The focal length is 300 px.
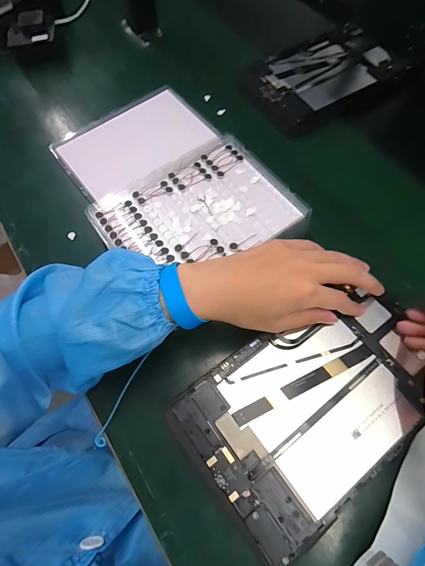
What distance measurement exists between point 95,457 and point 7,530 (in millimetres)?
113

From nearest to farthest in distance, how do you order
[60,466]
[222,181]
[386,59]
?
[60,466]
[222,181]
[386,59]

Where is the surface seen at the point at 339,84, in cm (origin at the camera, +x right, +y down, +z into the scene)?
(20.7, -31.9, 49.1)

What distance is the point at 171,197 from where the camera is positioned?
389 millimetres

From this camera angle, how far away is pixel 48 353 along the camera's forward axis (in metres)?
0.306

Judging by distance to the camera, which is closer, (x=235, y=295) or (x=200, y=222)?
(x=235, y=295)

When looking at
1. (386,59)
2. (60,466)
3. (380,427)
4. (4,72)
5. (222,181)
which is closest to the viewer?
(380,427)

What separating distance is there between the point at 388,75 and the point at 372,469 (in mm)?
561

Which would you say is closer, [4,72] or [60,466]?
[60,466]

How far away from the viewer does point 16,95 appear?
23.83 inches

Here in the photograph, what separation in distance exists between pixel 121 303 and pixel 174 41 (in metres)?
0.633

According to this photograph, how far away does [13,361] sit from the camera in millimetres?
301

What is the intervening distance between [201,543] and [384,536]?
0.161m

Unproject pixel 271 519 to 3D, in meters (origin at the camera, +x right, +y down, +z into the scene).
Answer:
(0.048, 0.189, 0.232)

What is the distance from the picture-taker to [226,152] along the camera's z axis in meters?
0.414

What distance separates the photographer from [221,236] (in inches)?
14.15

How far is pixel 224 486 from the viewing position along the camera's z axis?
0.244m

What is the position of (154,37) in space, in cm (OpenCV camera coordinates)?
(-10.6, -46.0, 60.0)

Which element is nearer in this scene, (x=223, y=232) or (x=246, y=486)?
(x=246, y=486)

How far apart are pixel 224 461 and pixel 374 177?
590 mm

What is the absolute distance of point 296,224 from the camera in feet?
1.181

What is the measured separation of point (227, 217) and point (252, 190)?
2.01 inches

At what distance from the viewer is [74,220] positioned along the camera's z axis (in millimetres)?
424
